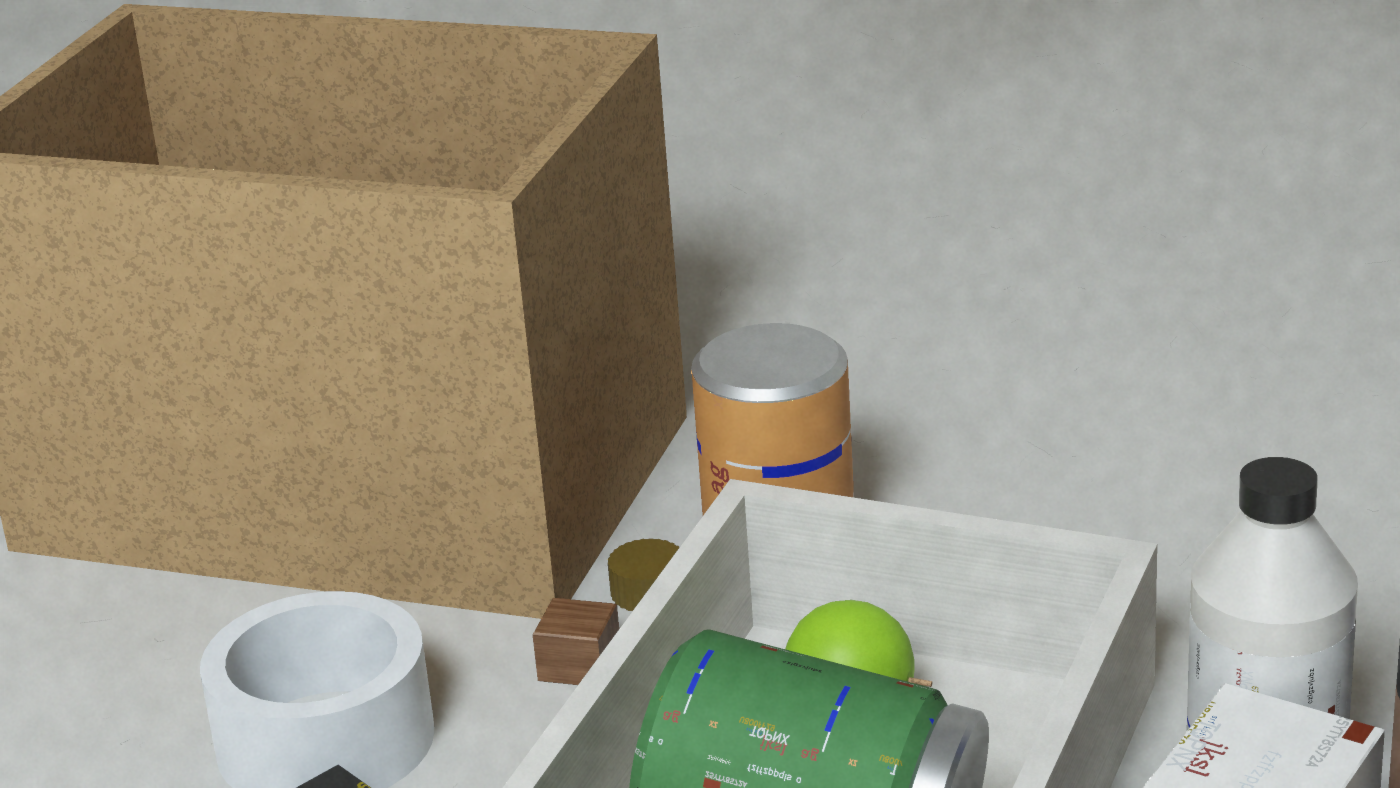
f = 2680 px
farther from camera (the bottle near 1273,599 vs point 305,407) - point 305,407
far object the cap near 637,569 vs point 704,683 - the cap near 637,569
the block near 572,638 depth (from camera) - 4 feet
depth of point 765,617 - 4 feet
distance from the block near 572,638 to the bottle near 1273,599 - 1 foot
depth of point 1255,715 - 3 feet
